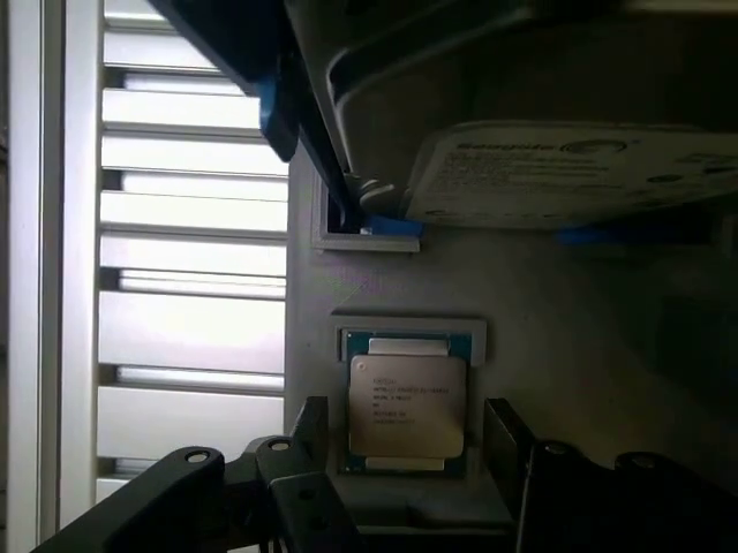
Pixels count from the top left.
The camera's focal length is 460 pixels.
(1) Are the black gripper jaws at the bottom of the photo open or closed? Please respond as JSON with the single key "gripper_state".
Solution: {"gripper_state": "open"}
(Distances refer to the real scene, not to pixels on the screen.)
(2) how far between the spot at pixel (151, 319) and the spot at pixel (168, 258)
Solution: 2.6 cm
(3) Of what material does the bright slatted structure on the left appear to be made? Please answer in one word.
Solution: Metal
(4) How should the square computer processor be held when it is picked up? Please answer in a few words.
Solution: By its edges, avoiding the contacts
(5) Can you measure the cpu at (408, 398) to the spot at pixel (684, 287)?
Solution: 11.3 cm
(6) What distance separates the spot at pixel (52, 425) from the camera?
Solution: 18.8 cm
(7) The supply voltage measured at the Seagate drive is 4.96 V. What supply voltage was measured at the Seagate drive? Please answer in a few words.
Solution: 4.96 V
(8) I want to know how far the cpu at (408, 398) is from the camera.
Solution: 16.4 cm
